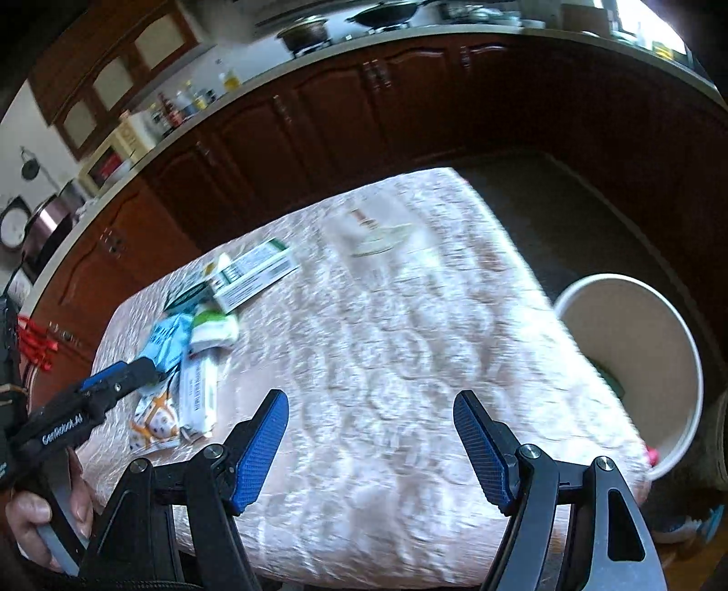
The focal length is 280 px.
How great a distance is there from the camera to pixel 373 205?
0.341 meters

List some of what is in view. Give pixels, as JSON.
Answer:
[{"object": "bin", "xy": [637, 364]}]

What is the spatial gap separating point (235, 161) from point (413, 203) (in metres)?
1.108

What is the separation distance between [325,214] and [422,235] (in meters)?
0.153

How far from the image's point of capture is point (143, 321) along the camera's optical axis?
0.401m

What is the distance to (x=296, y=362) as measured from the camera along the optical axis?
242mm

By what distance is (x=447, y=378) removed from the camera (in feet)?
0.615

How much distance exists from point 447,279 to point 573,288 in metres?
0.186

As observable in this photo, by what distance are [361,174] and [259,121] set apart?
54.8 cm

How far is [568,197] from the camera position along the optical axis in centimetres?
93.5

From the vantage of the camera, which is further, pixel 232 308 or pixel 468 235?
pixel 232 308

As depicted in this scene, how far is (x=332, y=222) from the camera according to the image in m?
0.345

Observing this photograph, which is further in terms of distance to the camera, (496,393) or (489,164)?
(489,164)

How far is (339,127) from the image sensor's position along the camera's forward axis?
1.003 meters

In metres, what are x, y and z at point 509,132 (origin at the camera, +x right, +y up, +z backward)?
(0.750, 0.996, -1.073)

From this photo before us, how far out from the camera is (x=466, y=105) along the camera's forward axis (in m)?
0.959

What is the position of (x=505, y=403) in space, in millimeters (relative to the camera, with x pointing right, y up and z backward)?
(84, -48, -149)
